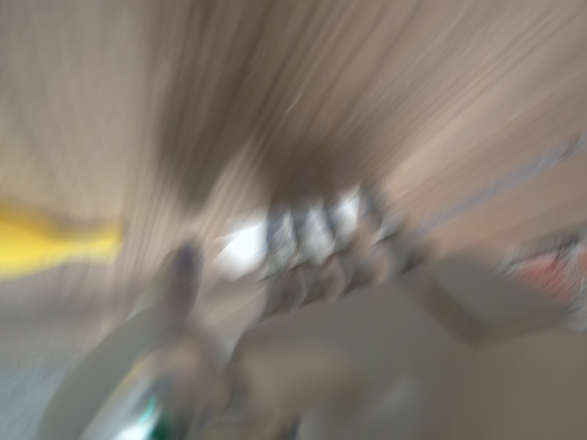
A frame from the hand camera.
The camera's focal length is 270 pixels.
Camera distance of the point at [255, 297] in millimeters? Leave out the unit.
260
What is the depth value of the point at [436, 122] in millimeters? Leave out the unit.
111
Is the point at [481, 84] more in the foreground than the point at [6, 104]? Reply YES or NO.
NO.
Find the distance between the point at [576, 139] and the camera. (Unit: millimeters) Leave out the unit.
137
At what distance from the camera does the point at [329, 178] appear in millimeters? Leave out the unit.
128
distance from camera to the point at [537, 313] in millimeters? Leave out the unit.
53
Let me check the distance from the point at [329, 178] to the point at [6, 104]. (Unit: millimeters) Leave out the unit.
112
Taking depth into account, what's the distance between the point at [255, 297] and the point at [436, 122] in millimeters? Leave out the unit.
204
